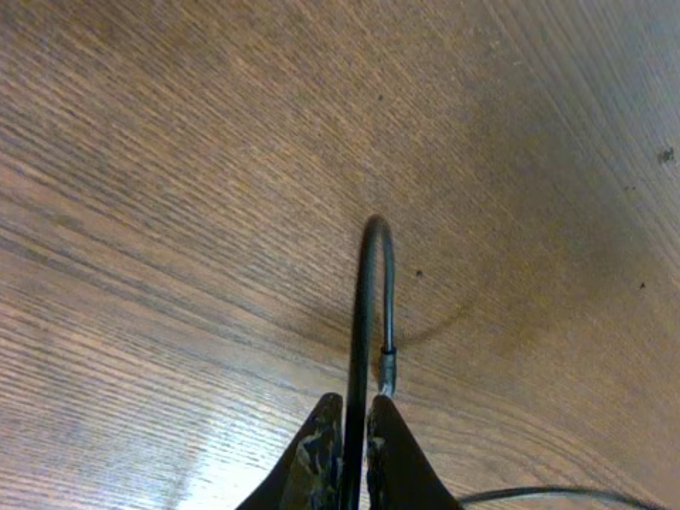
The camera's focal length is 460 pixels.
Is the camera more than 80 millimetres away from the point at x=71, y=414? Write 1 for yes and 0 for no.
1
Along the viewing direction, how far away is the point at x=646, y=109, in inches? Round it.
Estimated at 10 inches.
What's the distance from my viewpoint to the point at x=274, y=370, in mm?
It's roughly 173 millimetres from the lens.
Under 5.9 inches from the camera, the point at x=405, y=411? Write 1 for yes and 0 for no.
0
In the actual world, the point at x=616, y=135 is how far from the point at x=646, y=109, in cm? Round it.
That's roughly 3 centimetres.
